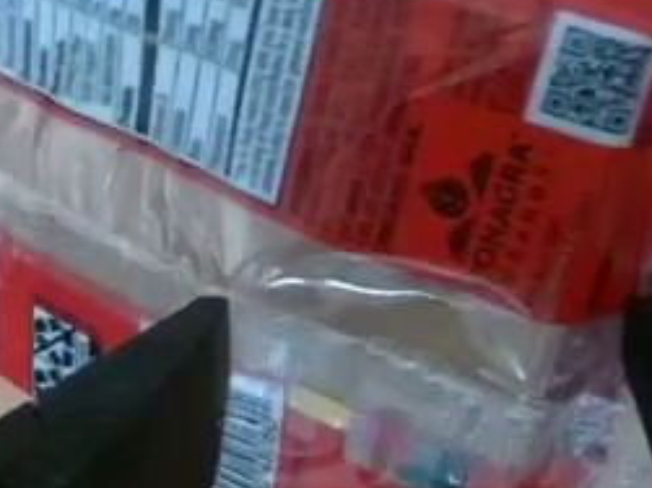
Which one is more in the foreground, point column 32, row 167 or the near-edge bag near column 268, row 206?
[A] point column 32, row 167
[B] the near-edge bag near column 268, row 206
[B] the near-edge bag near column 268, row 206
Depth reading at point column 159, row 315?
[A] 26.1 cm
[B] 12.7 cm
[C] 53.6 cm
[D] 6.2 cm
[B] 12.7 cm
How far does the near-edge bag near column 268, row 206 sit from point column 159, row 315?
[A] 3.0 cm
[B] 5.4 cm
[A] 3.0 cm
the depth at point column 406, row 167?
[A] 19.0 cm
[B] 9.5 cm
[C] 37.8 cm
[B] 9.5 cm
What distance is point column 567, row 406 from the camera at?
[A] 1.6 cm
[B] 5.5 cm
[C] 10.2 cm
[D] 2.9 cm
[C] 10.2 cm
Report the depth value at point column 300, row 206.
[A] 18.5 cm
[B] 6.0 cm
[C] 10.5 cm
[C] 10.5 cm
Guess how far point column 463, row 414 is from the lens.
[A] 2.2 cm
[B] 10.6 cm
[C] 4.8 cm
[B] 10.6 cm
